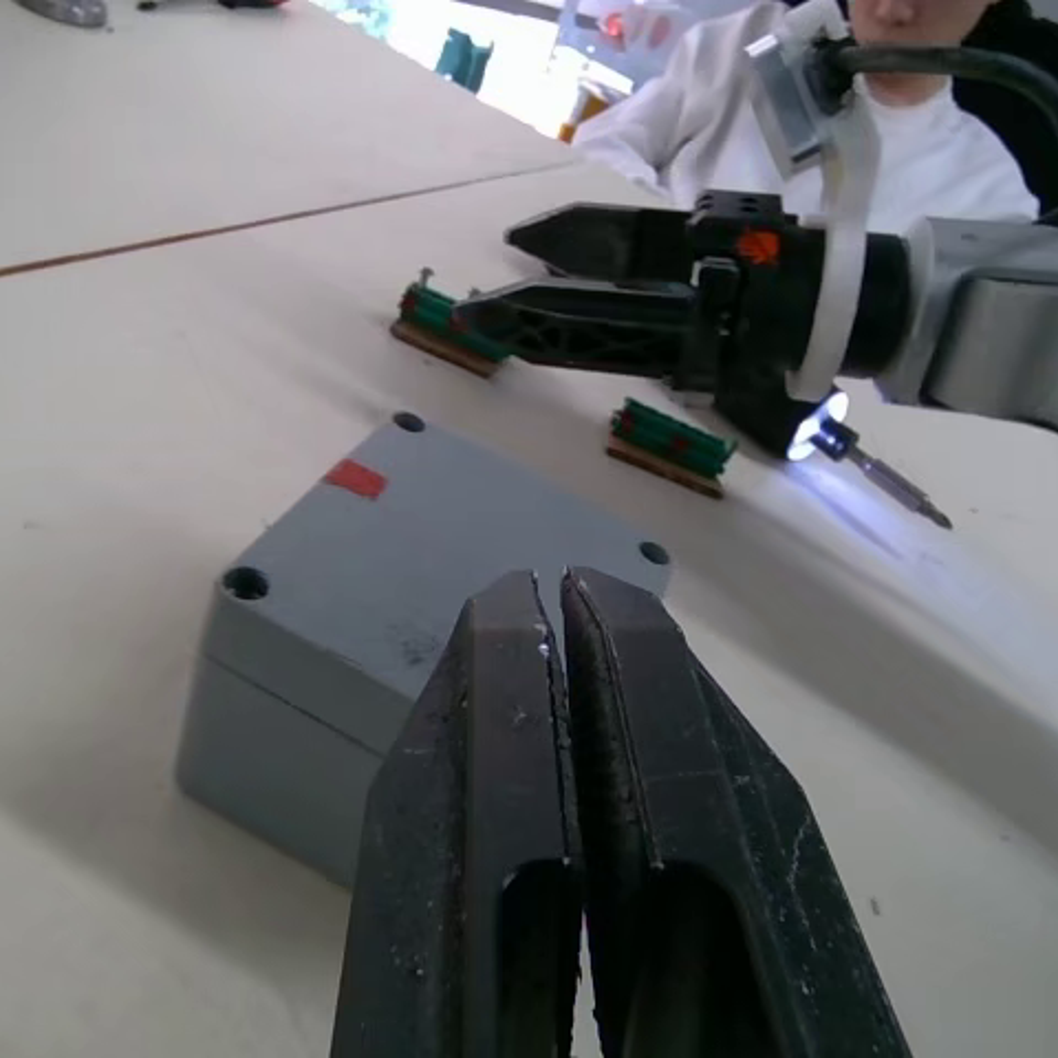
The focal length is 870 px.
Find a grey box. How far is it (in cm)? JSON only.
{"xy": [331, 618], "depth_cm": 14.3}
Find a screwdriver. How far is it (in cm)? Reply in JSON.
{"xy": [832, 439], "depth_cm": 38.8}
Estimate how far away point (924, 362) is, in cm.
29.1
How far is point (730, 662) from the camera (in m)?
0.264
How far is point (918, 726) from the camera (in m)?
0.277
